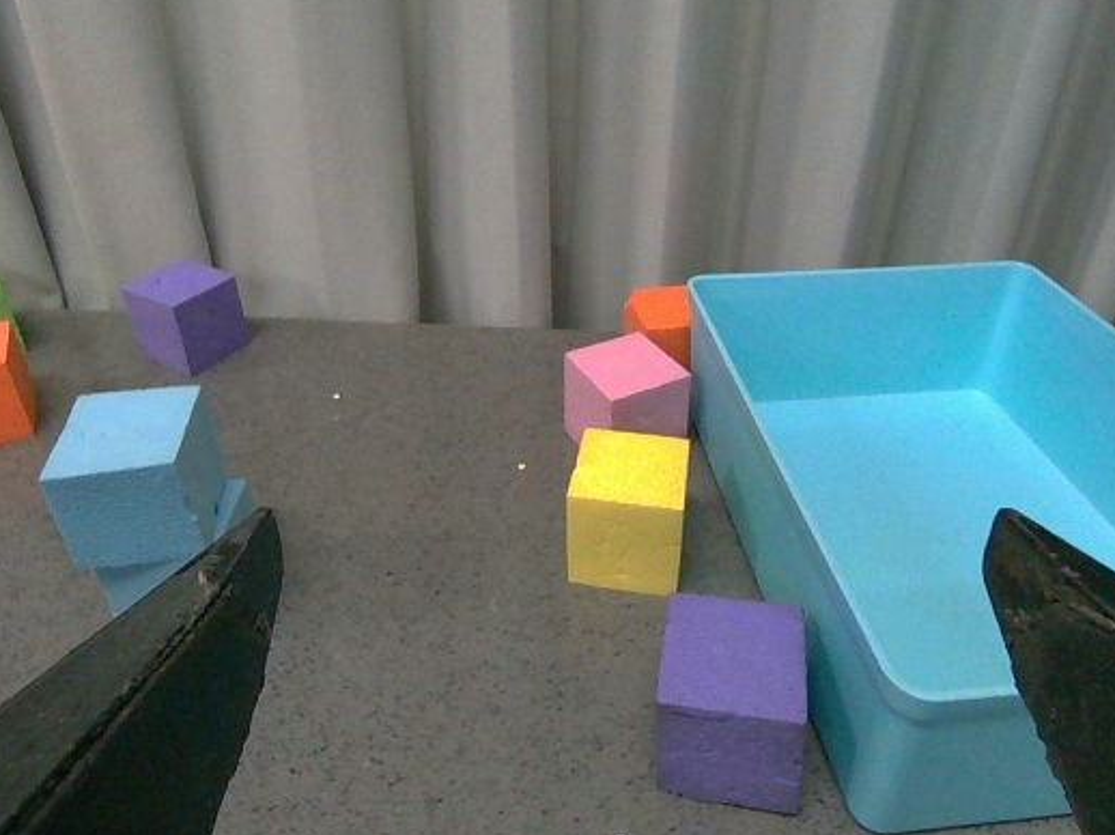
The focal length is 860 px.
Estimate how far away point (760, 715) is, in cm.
32.9
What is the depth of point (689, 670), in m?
0.348
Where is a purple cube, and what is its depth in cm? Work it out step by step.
Position in the image: (732, 696)
Edges: (724, 802), (742, 601)
Span in pixels = √((742 - 724)² + (802 - 601)²) = 202 px
True span ≈ 8.2 cm
Distance from the camera = focal length · true span / span in pixels = 860 · 8.2 / 202 = 34.9 cm
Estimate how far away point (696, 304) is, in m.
0.549
